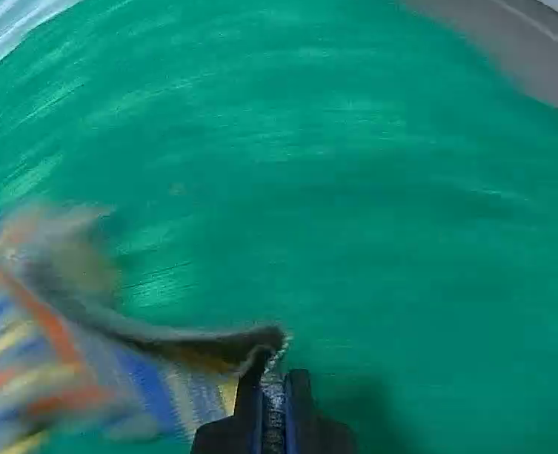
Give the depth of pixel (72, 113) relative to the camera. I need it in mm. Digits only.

406

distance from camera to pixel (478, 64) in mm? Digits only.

227

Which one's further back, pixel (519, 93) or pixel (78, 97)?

pixel (78, 97)

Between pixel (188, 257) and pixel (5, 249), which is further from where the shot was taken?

pixel (5, 249)

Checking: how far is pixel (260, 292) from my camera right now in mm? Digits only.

195

